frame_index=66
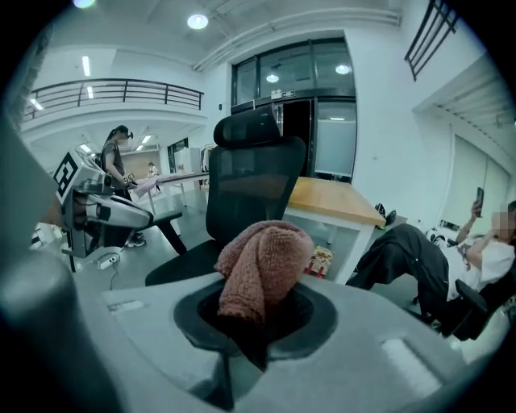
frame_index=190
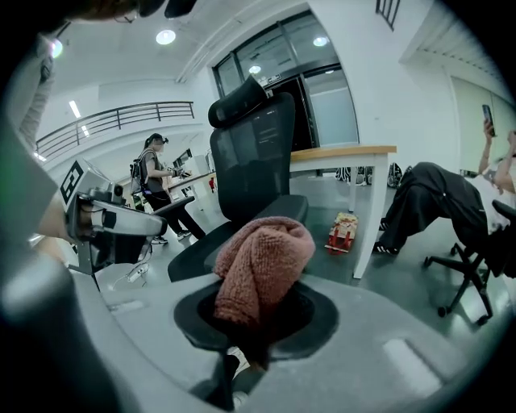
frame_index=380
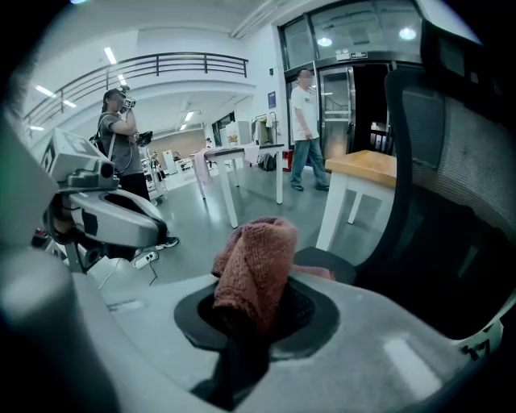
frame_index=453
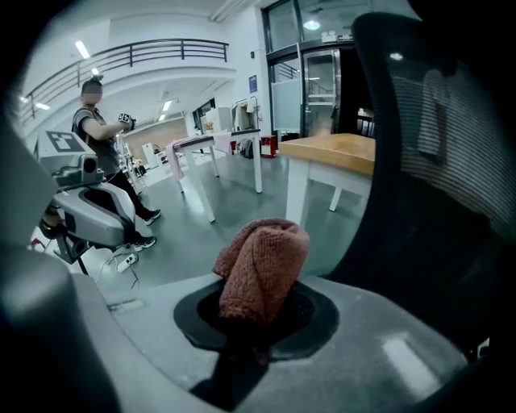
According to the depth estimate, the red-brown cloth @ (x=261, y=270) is 7.4 centimetres from the camera.
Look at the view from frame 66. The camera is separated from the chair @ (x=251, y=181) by 49.9 centimetres.
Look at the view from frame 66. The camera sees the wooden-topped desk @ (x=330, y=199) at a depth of 52.9 centimetres.
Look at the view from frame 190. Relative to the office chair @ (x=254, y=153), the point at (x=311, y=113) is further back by 166.9 centimetres.
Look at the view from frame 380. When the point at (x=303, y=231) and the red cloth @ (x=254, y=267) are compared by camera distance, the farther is the point at (x=303, y=231).
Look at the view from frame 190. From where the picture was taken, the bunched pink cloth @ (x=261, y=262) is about 7.6 centimetres away.
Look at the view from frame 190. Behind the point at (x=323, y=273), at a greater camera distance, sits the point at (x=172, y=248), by 72.1 centimetres.
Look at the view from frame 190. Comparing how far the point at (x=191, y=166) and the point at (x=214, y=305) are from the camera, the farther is the point at (x=191, y=166).
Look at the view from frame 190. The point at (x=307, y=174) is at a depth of 304.7 centimetres.
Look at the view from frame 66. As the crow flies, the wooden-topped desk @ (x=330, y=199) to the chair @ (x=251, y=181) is 38.0 centimetres.
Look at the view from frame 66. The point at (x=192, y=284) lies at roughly 6.6 centimetres from the camera.
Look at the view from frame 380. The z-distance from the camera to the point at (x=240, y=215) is 145.2 centimetres.
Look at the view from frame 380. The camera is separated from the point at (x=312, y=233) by 108.5 centimetres.
